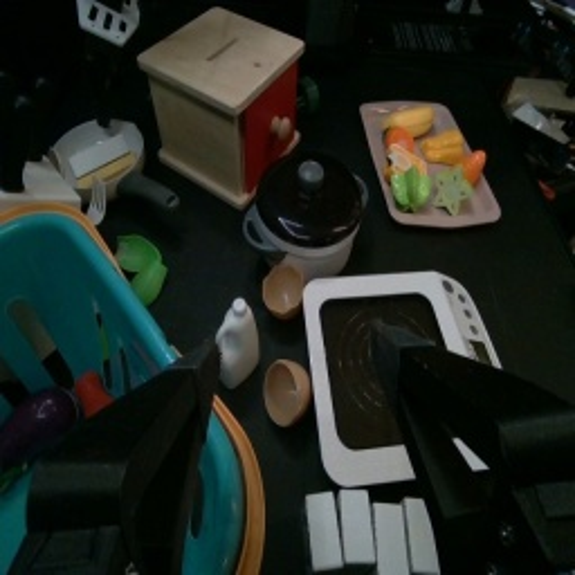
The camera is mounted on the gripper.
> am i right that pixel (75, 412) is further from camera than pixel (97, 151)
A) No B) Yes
A
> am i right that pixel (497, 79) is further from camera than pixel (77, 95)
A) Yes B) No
A
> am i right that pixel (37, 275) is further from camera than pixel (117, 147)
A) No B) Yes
A
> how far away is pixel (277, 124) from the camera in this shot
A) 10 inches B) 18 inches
B
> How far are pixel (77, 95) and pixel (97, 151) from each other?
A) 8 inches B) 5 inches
A
